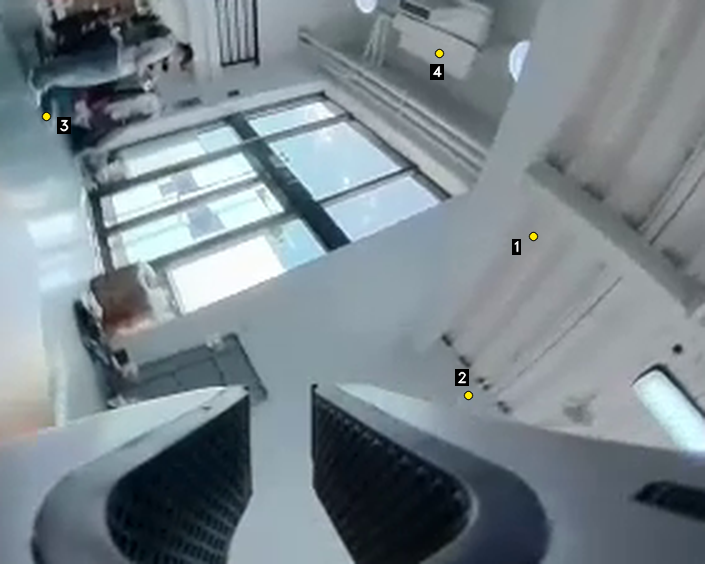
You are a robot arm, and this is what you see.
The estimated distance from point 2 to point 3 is 4.70 m.
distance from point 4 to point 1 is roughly 3.93 m
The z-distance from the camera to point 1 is 2.17 m.
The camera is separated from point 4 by 4.78 m.
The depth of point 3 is 2.75 m.
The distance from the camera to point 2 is 3.08 m.
